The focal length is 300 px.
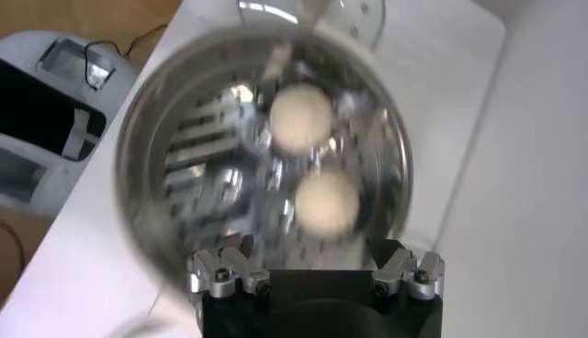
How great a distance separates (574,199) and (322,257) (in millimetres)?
318

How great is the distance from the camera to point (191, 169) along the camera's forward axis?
1.158ft

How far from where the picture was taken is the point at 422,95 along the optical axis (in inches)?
23.06

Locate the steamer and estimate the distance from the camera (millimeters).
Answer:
(155, 185), 335 millimeters

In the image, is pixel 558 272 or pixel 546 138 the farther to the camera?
pixel 546 138

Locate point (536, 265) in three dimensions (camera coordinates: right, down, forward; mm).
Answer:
(298, 119, 373)

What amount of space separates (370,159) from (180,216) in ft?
0.758

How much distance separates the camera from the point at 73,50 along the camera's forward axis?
968 millimetres

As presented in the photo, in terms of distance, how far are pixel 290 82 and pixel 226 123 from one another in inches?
3.77

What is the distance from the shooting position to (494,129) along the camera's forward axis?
1.825ft

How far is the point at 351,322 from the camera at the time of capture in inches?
4.84

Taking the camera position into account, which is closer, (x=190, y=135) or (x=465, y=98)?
(x=190, y=135)

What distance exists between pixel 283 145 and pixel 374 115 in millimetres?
112

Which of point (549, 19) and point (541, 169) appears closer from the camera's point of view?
point (541, 169)

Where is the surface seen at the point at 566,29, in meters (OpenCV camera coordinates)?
(0.453, -0.236, 0.504)

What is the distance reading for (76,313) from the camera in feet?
1.446

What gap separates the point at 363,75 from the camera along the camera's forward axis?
0.332 meters

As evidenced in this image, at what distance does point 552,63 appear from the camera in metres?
0.497
